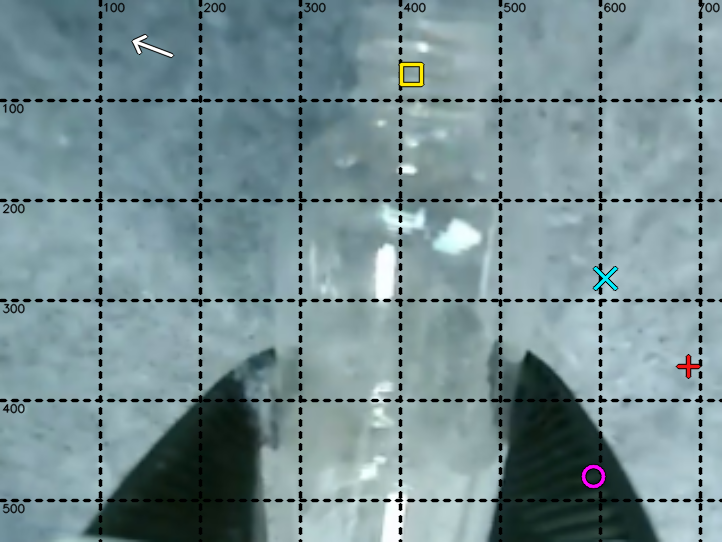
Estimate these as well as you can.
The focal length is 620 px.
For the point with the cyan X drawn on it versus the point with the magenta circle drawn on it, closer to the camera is the point with the magenta circle drawn on it.
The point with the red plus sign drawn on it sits 5.0 inches from the camera.
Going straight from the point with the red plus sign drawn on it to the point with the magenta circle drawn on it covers 2.1 inches.
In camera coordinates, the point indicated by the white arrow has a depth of 4.4 inches.
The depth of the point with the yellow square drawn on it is 4.0 inches.
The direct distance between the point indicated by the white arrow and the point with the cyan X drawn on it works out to 3.8 inches.
